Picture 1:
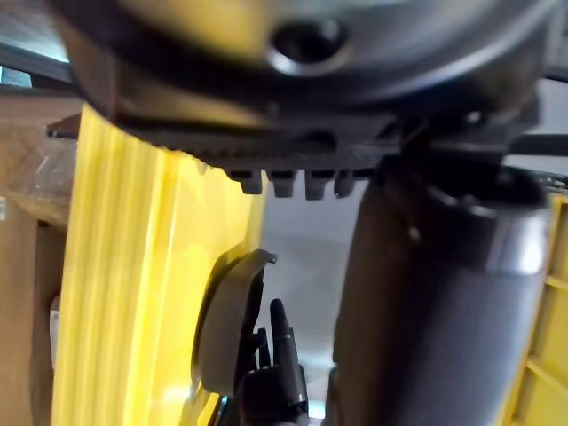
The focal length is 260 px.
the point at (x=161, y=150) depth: 13.9cm.
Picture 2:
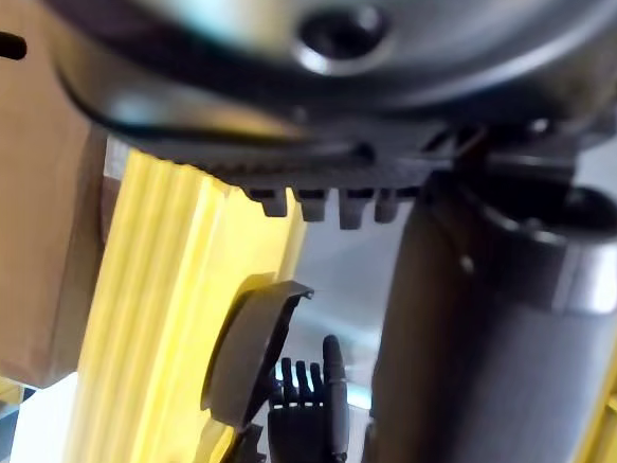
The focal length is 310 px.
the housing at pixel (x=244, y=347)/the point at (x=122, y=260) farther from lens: The housing at pixel (x=244, y=347).
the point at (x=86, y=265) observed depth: 45.3cm.
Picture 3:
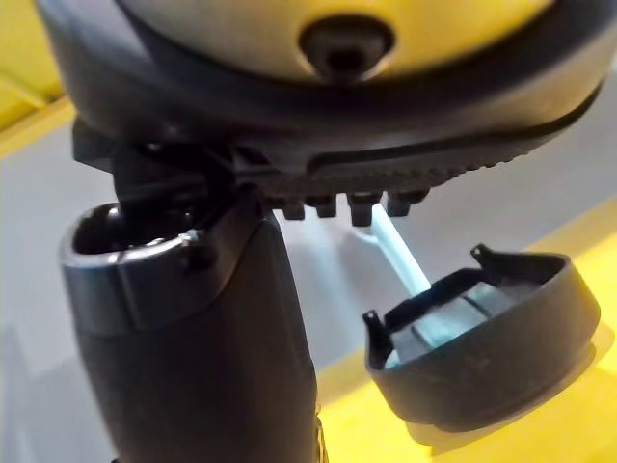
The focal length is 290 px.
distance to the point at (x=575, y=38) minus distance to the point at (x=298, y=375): -2.8cm.
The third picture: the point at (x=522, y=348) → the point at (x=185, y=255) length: 10.2cm.
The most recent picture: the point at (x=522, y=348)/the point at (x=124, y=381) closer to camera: The point at (x=124, y=381).
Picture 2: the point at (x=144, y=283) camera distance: 17.3cm.
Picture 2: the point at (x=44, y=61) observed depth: 38.9cm.
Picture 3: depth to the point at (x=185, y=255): 4.5cm.
